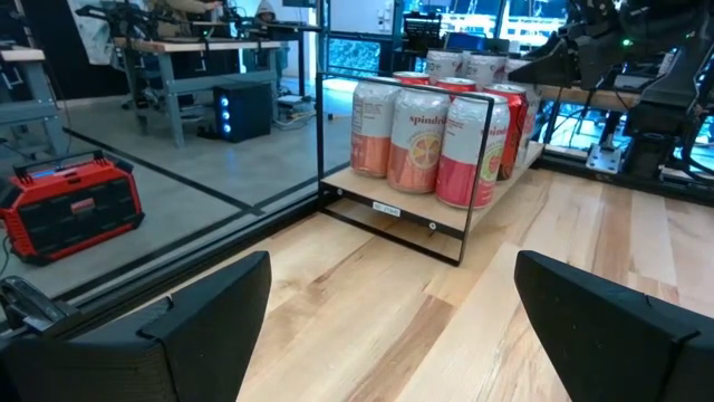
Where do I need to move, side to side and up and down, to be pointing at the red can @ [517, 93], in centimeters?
17.6 to the right and 3.2 up
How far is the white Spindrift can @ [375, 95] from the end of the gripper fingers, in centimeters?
33.3
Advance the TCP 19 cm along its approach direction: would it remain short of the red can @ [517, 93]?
yes
